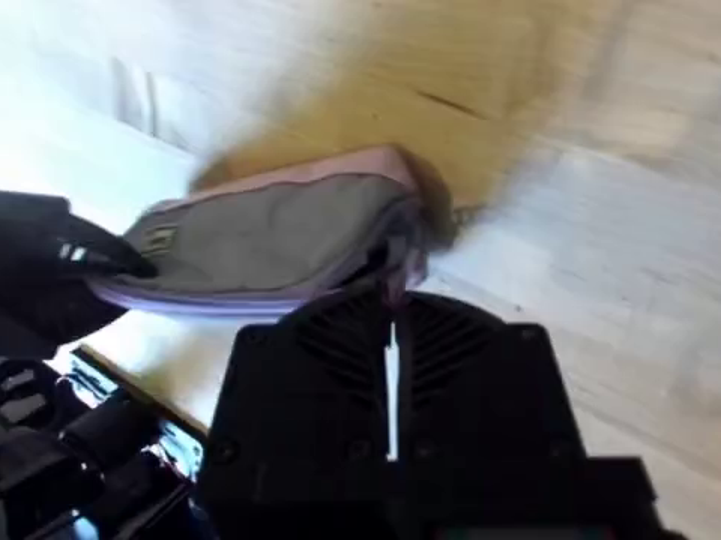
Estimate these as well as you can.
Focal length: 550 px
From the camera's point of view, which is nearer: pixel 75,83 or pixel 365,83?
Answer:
pixel 365,83
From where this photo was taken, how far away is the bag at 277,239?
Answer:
0.293 meters
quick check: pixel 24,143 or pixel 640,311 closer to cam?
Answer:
pixel 640,311
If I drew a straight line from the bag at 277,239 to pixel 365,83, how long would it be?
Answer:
0.096 meters
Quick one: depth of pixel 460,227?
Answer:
0.296 meters
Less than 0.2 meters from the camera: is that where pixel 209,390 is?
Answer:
no
